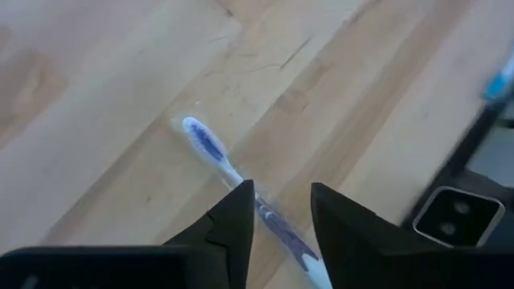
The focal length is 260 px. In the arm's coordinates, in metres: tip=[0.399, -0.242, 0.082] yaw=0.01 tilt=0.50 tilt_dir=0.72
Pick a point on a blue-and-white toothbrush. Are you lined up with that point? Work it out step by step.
Blue-and-white toothbrush: pixel (207, 145)
Spot straight below the gripper: (238, 173)
Offset right in the picture ≈ -0.019 m
Offset up in the picture ≈ 0.018 m
Picture right, in the arm's axes = (cos(yaw), sin(yaw)) = (cos(0.01), sin(0.01)) = (1.000, 0.010)
Picture up, in the arm's axes = (-sin(yaw), cos(yaw)) = (-0.010, 1.000)
Move = offset right * picture right + offset up * picture up = -0.019 * (1.000, 0.010) + 0.018 * (-0.010, 1.000) = (-0.019, 0.018) m
New position = tip + move = (0.399, -0.242) + (-0.019, 0.018) = (0.380, -0.224) m
Distance to move = sqrt((-0.019)^2 + 0.018^2) = 0.026 m
Lined up (within 0.02 m)? 0.026 >= 0.02, so no
